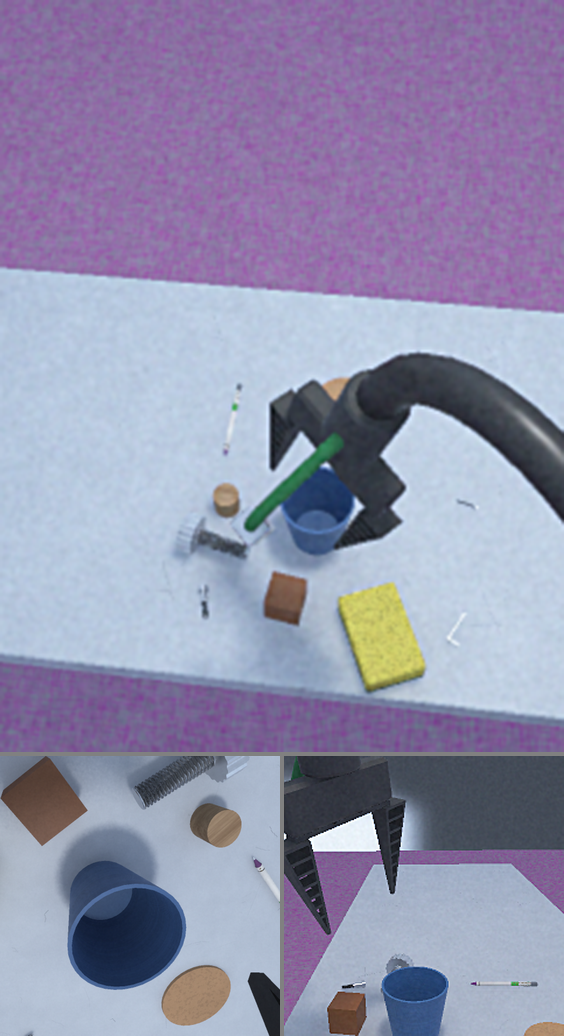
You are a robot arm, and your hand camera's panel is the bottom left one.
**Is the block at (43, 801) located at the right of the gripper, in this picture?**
no

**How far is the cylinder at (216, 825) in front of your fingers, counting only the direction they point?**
17.8 cm

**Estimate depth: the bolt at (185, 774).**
24.6 cm

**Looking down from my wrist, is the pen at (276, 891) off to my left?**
no

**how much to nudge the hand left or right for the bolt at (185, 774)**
5.6 cm right

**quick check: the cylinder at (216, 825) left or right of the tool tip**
right

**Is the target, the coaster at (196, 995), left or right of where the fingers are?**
right

